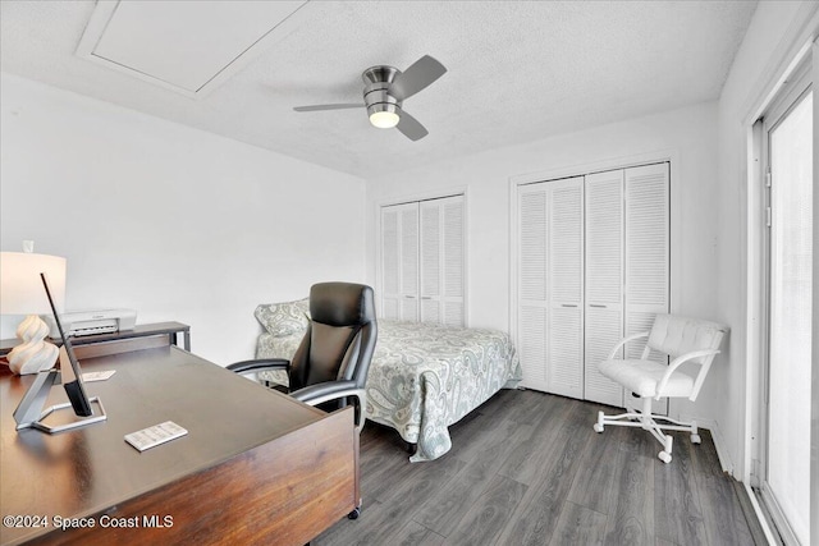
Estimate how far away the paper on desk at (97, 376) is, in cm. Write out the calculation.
Opposite edges: (82, 376), (116, 372)
True size ≈ 14.4 cm
Apparent size = √((116 − 82)² + (376 − 372)²) = 34 px
Focal length ≈ 340 px
Distance from the camera = focal length × true size ÷ apparent size = 340 × 14.4 ÷ 34 = 144.0 cm
